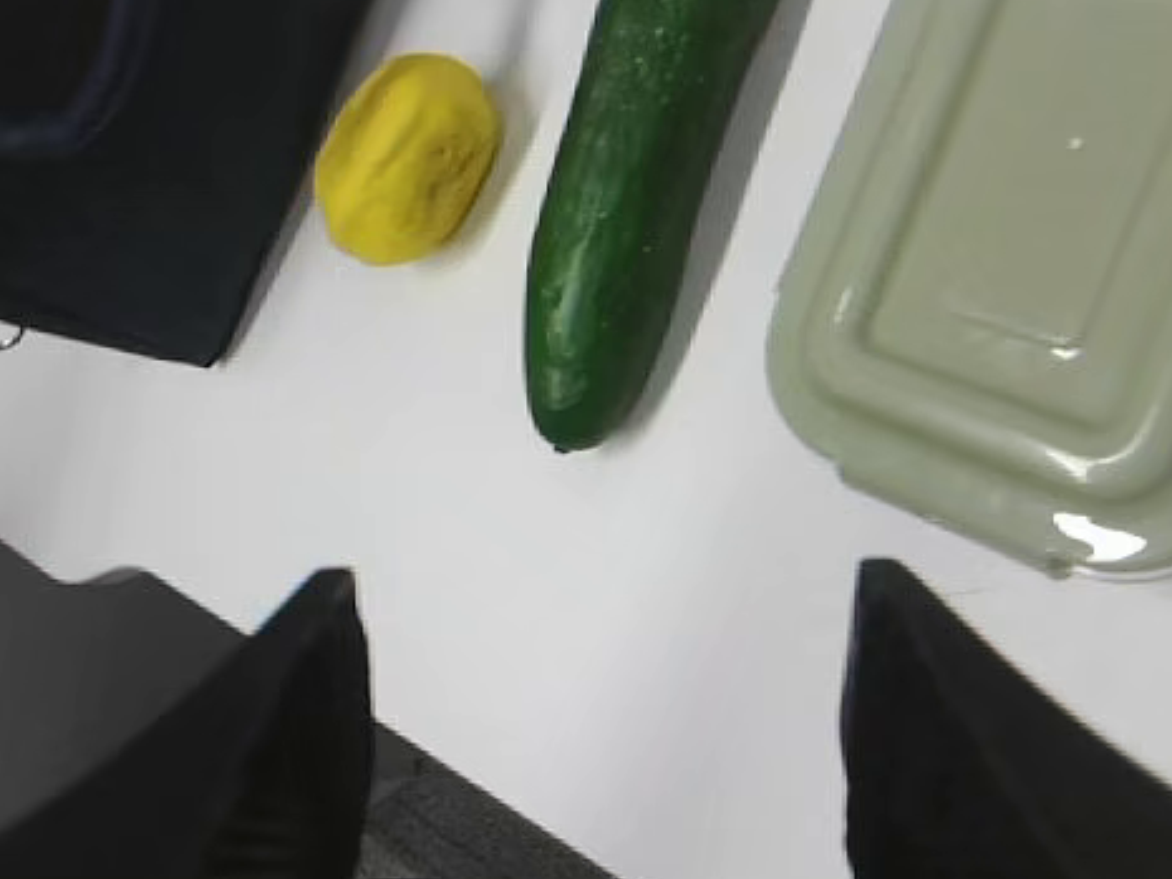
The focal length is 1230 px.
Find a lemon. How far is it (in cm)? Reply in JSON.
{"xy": [404, 159], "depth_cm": 37.4}
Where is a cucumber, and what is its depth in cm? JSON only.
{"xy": [659, 117], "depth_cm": 32.5}
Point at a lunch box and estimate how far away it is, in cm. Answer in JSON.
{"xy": [1095, 207], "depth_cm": 22.9}
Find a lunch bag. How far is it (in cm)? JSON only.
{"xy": [76, 69], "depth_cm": 33.6}
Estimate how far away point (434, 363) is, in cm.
40.8
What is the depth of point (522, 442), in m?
0.381
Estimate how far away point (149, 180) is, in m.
0.409
